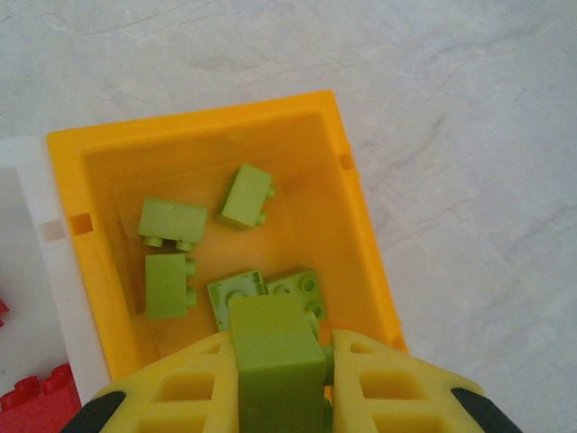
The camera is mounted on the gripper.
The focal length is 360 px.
how far is the surface at x=87, y=237 from the surface at x=485, y=347 in real life
Answer in a sentence.
Answer: The vector from the surface at x=485, y=347 to the surface at x=87, y=237 has a length of 29.2 centimetres.
Between the surface at x=278, y=333 and the surface at x=139, y=21, what's the distance? Answer in a sentence.
Answer: The surface at x=139, y=21 lies at a distance from the surface at x=278, y=333 of about 21.6 centimetres.
Can you see whether the surface at x=152, y=106 or the surface at x=62, y=317 is farther from the camera? Answer in a sentence.
Answer: Between the surface at x=152, y=106 and the surface at x=62, y=317, the one lying at greater depth is the surface at x=152, y=106.
Depth reading at the surface at x=264, y=91? Answer in a sentence.
Answer: The surface at x=264, y=91 is at a depth of 23.6 centimetres.
Is the surface at x=485, y=347 more remote from the camera than the surface at x=278, y=333? Answer yes or no.
Answer: yes
Taking the surface at x=87, y=237 as the closer one, how much farther is the surface at x=139, y=21? Answer in a sentence.
Answer: Relative to the surface at x=87, y=237, the surface at x=139, y=21 is further back by 8.9 centimetres.
